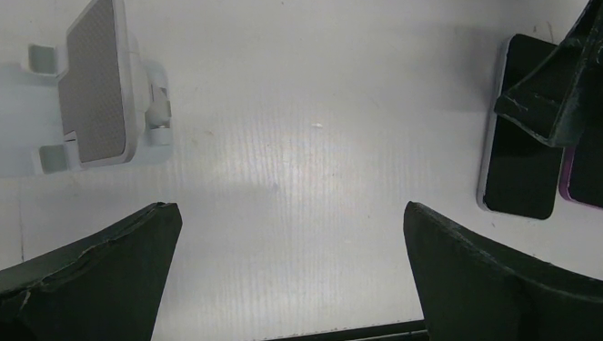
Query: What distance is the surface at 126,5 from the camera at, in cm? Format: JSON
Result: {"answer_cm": 25.3}
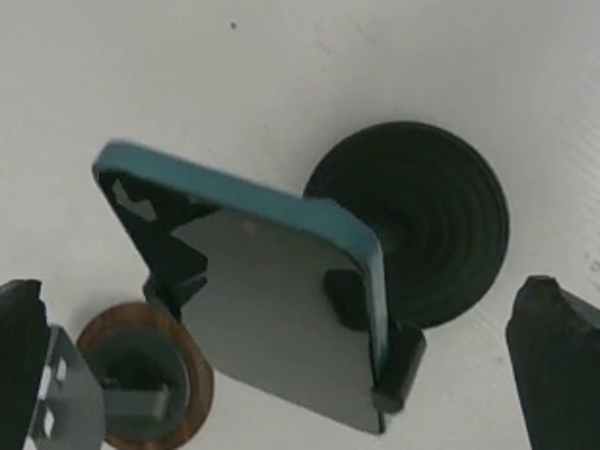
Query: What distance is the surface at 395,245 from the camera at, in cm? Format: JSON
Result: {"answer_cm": 44.3}
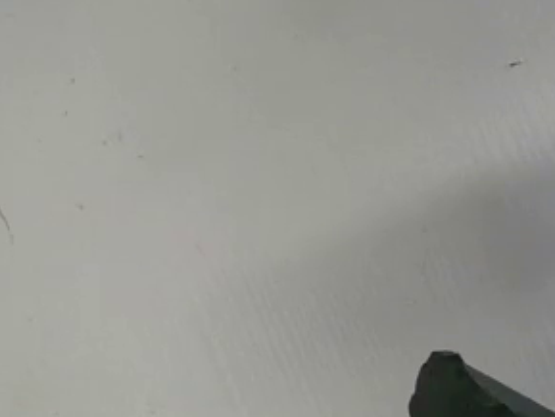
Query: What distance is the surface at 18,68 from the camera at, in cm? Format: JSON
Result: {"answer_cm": 42.7}
